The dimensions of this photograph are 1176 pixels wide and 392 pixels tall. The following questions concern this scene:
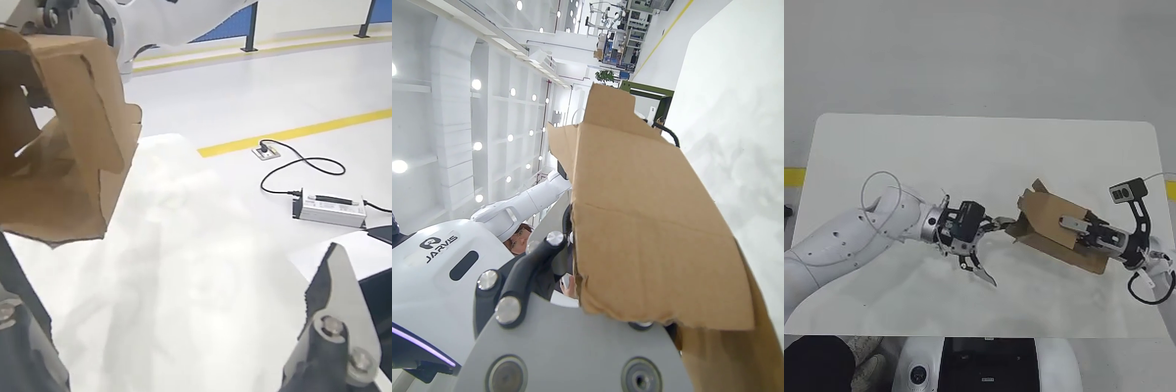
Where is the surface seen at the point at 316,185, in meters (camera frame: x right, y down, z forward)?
(0.582, -0.049, 1.493)

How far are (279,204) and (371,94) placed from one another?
152.3cm

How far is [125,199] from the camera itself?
0.435m

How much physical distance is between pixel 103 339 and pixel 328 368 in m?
0.245

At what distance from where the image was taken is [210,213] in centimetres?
41.8

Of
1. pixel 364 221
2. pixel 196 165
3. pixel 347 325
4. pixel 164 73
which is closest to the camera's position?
pixel 347 325

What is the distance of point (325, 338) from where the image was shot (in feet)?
0.256

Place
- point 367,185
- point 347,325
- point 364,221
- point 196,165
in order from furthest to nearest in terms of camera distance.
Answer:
point 367,185 > point 364,221 > point 196,165 > point 347,325

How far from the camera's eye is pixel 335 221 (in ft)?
4.149

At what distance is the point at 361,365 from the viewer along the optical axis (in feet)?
0.247

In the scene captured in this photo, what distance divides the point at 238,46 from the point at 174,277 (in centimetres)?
343.8

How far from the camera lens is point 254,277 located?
0.330 metres

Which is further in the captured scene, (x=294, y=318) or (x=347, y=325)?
(x=294, y=318)

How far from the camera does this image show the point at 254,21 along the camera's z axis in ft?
10.291

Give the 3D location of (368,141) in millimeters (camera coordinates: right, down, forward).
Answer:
(1003, -313, 1807)

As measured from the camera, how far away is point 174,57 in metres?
3.094

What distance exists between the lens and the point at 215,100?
231.0 centimetres

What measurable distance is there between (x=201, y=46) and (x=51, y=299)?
11.101ft

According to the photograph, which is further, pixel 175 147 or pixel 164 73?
pixel 164 73

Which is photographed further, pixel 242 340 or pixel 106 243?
pixel 106 243

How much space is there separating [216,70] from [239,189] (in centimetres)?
179.0

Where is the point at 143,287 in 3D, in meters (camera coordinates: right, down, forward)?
(-0.057, 0.100, 0.314)

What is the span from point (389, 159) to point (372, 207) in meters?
0.495
